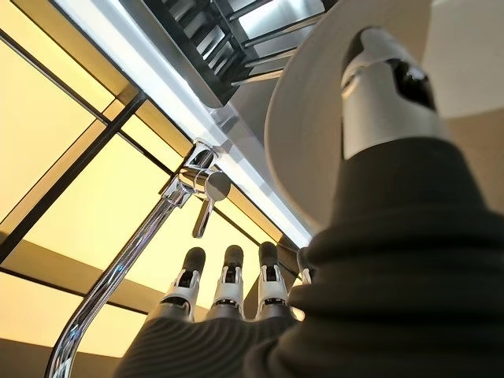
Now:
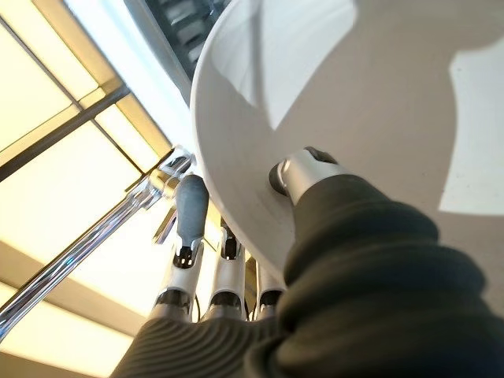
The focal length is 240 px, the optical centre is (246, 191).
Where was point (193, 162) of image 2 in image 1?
[215, 154]
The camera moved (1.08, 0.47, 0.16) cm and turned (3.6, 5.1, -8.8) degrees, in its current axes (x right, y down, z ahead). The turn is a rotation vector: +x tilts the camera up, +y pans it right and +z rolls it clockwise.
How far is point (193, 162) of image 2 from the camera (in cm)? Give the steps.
Match in image 1: (215, 154)
Lens distortion: small
Corrected for the turn = (215, 154) rotated by (-3.6, -5.1, 8.8) degrees = (198, 163)
Shift in x = 198 − 193 = 5 px, too small to triangulate
Depth ≈ 40.1 cm
